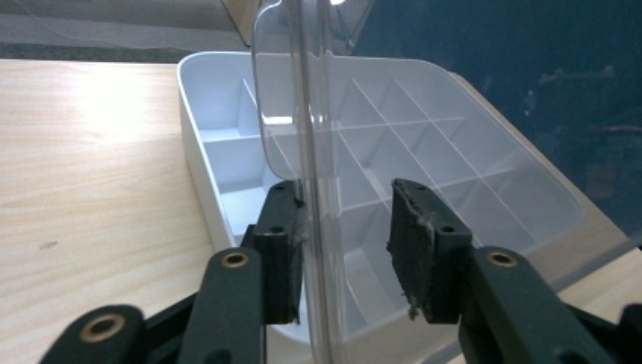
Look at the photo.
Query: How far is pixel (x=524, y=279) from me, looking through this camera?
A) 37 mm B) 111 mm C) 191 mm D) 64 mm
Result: D) 64 mm
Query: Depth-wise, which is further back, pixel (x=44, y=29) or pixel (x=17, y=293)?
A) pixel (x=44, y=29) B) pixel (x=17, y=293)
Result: A) pixel (x=44, y=29)
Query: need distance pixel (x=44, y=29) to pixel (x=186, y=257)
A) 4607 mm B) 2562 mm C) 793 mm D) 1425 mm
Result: D) 1425 mm
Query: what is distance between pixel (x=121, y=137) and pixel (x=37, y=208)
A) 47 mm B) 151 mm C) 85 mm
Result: C) 85 mm
